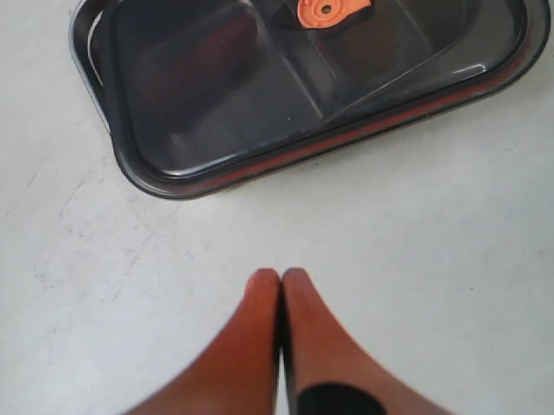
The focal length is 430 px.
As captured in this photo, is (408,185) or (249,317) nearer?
(249,317)

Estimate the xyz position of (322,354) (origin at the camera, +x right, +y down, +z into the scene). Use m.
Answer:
(0.008, 0.026, 0.077)

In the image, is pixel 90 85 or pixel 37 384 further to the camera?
pixel 37 384

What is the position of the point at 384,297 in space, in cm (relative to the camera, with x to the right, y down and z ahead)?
(6.6, 5.6, 26.8)

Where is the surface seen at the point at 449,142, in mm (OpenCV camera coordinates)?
(112, -42, 278)

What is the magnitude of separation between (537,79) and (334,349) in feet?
0.908

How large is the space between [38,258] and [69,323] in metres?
0.050

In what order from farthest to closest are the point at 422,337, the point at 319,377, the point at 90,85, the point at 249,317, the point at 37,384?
1. the point at 37,384
2. the point at 422,337
3. the point at 90,85
4. the point at 249,317
5. the point at 319,377

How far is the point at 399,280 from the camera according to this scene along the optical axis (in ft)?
0.881

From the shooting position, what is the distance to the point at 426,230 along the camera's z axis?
0.889 feet

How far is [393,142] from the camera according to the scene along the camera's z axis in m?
0.282

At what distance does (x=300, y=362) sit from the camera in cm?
7.5

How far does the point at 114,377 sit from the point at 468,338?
21.9 cm

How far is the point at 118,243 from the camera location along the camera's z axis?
29.3 cm

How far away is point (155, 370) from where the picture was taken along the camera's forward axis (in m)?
0.278

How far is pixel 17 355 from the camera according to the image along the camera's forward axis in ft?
0.951

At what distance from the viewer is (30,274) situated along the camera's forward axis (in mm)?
297

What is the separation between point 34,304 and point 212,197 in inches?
5.47

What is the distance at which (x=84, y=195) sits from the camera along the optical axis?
0.988 feet

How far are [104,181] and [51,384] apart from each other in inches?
5.33

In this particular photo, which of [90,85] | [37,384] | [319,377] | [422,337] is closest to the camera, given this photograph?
[319,377]

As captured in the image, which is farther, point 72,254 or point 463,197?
point 72,254

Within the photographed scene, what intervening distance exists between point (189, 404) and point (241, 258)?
0.221m
